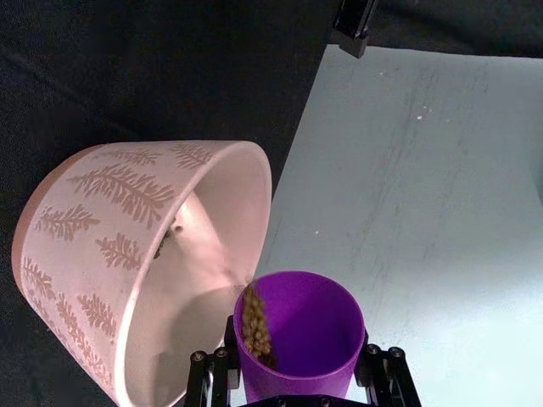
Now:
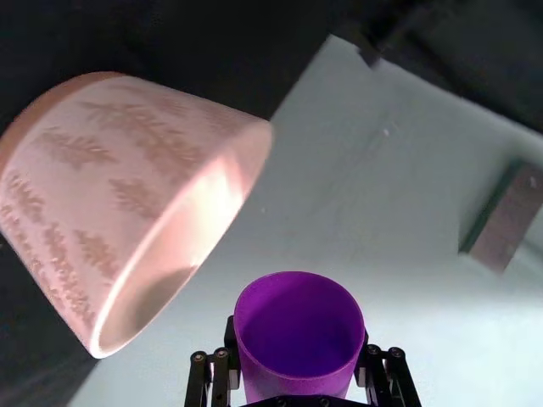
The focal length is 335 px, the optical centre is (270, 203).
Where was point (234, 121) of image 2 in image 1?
[204, 151]
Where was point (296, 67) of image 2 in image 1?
[299, 85]
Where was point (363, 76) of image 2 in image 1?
[378, 72]
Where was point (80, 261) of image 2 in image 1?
[87, 326]
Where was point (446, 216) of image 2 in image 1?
[518, 183]
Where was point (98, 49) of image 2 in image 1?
[80, 128]
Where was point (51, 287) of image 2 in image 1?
[77, 356]
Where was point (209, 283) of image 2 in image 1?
hidden
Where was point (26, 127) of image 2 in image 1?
[30, 215]
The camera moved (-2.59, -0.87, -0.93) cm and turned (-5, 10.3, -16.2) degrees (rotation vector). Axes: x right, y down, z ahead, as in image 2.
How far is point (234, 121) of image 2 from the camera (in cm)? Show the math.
In image 1: (204, 151)
Lens distortion: small
Corrected for the turn = (204, 151) rotated by (5, -10.3, 16.2) degrees = (160, 91)
Parallax in x = 160 − 234 = -74 px
Pixels from centre = 160 − 270 = -110 px
Depth = (focal length × move right − pixels from centre × move ahead) ÷ parallax = (335 × (-2.59) − (-110) × (-0.93)) ÷ (-74) = (-867.65 − 102.3) ÷ (-74) = -969.95 ÷ (-74) = 13.1 cm
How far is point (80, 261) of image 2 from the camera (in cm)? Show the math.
In image 1: (87, 326)
Lens distortion: small
Corrected for the turn = (87, 326) rotated by (5, -10.3, 16.2) degrees = (-22, 238)
Parallax in x = -22 − 80 = -102 px
Pixels from centre = -22 − 270 = -292 px
Depth = (focal length × move right − pixels from centre × move ahead) ÷ parallax = (335 × (-2.59) − (-292) × (-0.93)) ÷ (-102) = (-867.65 − 271.56) ÷ (-102) = -1139.21 ÷ (-102) = 11.2 cm
